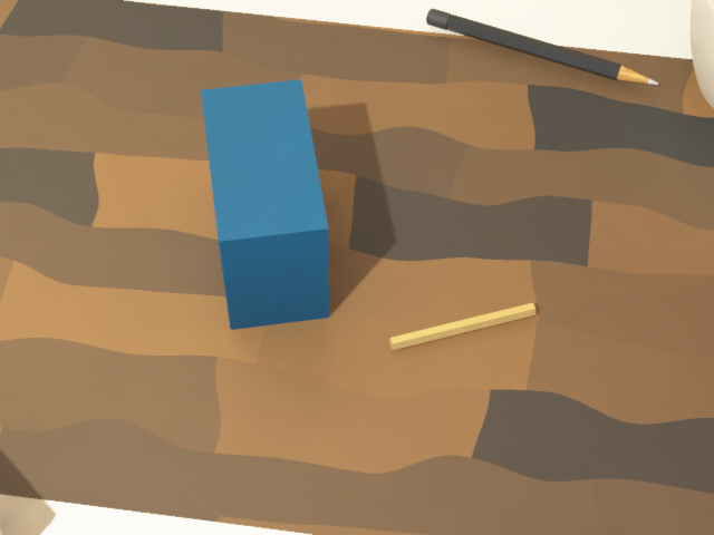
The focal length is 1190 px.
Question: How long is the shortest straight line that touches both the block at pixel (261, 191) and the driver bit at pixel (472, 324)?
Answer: 26mm

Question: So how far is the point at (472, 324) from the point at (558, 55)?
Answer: 151mm

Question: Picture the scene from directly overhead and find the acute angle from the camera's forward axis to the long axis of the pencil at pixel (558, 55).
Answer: 69°

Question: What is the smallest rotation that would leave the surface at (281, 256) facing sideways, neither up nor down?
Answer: 0°

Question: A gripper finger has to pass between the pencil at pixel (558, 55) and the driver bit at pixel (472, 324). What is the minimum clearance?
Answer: 129mm

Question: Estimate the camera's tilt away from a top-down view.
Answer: 35°

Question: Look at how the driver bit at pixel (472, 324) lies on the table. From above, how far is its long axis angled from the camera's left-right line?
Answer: 16°

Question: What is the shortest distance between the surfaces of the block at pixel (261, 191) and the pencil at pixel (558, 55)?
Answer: 105mm

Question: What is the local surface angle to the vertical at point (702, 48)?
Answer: 10°

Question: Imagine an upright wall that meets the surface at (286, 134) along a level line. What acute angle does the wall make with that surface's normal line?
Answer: 0°

